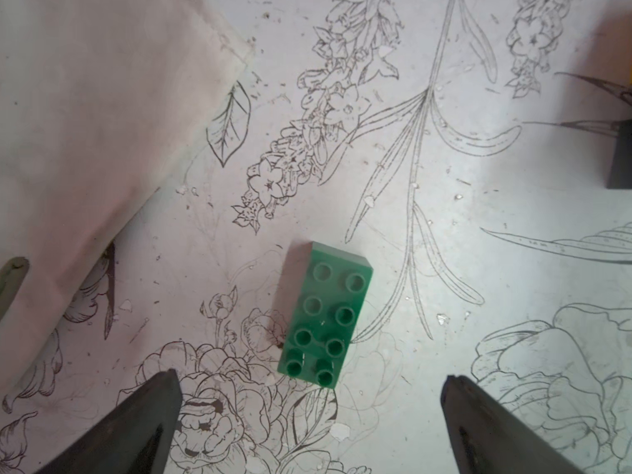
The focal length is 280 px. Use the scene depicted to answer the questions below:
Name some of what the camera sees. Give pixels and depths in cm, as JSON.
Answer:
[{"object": "dark green brick", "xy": [326, 316], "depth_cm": 13.9}]

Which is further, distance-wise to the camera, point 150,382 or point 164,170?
point 164,170

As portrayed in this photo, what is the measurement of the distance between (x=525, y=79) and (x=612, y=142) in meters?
0.055

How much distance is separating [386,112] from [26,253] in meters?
0.201

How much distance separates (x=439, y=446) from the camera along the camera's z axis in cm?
17.2

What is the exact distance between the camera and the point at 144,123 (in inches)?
5.45

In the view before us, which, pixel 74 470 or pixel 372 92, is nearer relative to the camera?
pixel 74 470

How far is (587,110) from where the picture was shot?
5.57 inches

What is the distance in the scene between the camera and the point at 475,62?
0.454 ft

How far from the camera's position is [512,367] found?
0.537 ft

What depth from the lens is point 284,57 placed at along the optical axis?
13.8 cm

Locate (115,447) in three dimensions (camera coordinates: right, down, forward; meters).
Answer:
(-0.047, 0.046, 0.066)

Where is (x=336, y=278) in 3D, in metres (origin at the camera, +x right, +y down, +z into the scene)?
(0.009, 0.018, 0.135)

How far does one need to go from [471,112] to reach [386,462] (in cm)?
19.4

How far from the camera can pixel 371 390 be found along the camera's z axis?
0.547 feet

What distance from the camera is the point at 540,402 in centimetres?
16.7

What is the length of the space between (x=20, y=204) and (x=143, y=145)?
0.070 m
